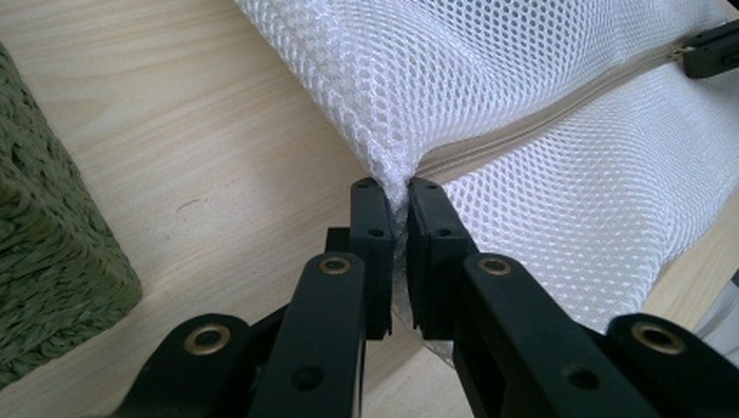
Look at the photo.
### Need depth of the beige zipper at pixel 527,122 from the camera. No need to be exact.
roughly 0.19 m

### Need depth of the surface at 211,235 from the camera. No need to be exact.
roughly 0.15 m

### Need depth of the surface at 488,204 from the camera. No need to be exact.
roughly 0.16 m

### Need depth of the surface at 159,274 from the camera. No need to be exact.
roughly 0.14 m

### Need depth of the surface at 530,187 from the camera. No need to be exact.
roughly 0.18 m

